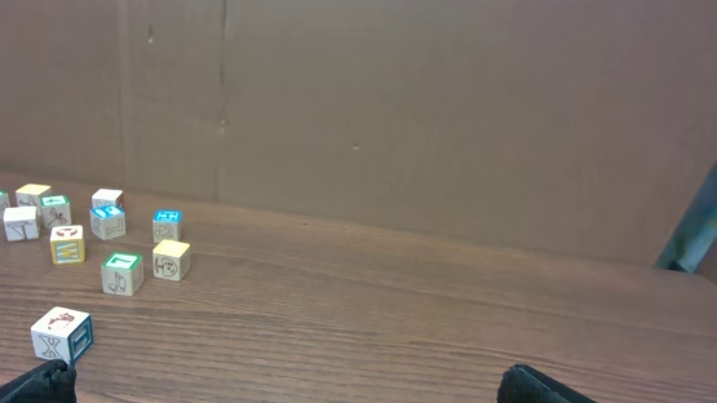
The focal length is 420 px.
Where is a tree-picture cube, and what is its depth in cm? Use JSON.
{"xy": [169, 256], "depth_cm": 43.2}
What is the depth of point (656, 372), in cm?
40.4
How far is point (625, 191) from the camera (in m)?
0.582
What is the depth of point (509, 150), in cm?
57.1
